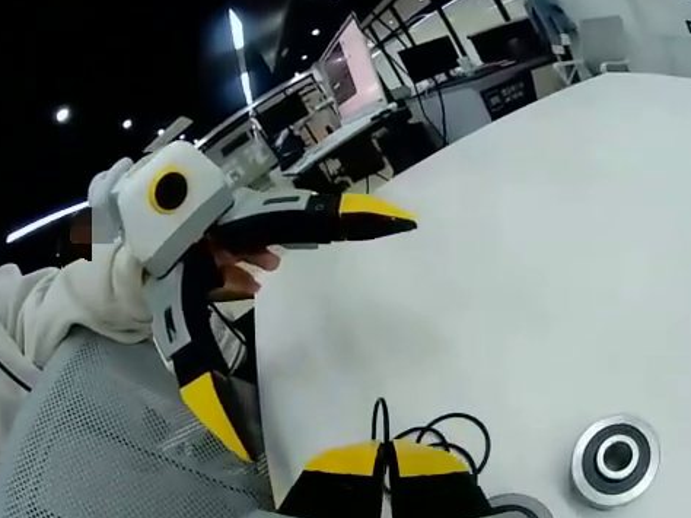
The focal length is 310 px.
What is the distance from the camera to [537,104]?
552 millimetres

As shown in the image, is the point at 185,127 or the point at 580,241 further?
the point at 185,127

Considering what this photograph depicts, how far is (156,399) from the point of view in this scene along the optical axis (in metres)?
0.201

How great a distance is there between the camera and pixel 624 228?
0.552 ft

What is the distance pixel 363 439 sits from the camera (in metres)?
0.166

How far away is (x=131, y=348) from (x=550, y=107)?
2.614 feet

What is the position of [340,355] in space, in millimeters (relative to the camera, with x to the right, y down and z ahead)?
(-5, 79, 245)

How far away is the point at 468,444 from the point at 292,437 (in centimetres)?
13.1

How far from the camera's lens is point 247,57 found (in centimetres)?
363.2

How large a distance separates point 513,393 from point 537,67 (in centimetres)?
239.5

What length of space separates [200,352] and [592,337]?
0.214 metres

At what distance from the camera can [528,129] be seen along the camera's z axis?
17.36 inches

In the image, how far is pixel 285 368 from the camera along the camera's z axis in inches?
10.77

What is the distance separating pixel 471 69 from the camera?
5.914 feet

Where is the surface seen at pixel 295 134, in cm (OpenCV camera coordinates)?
(-67.9, -162.9, 379.1)

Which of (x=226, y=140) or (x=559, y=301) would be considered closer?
(x=559, y=301)

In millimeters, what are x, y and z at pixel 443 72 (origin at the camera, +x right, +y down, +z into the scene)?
(791, -1653, 2234)

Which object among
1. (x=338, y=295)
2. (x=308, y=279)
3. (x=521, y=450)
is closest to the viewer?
(x=521, y=450)

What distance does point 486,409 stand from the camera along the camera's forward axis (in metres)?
0.138

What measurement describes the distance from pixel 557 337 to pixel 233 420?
0.592ft

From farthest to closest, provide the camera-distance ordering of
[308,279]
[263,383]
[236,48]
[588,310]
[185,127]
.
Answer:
[185,127]
[236,48]
[308,279]
[263,383]
[588,310]

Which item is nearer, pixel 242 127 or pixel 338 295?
pixel 338 295

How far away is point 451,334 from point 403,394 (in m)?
0.053
